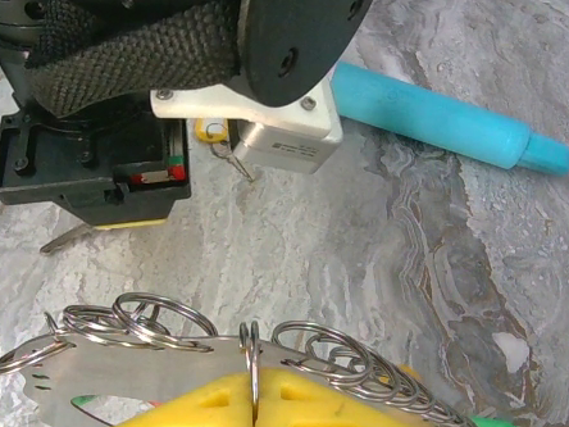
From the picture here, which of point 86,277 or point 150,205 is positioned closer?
point 150,205

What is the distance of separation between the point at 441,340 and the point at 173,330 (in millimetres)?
139

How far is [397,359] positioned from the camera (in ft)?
0.843

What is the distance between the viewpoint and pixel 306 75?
11.6cm

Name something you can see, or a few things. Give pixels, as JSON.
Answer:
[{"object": "keyring", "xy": [158, 323]}]

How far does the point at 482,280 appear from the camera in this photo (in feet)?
0.962

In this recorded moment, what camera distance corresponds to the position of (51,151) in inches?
6.56

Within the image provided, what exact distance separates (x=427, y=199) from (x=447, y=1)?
24.3 cm

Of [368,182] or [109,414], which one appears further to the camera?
[368,182]

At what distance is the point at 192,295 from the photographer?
10.25 inches

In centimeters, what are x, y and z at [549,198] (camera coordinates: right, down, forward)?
(17.3, -1.0, 33.9)

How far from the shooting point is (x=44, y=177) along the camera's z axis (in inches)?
6.37

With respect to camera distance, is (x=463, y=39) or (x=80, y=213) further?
(x=463, y=39)

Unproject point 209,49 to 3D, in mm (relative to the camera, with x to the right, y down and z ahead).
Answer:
(-13, -29, 86)

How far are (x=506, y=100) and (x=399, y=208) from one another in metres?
0.151

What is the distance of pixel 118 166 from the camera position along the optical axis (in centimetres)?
16.5

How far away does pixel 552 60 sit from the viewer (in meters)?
0.434

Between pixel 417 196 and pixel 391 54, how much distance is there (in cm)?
14.5
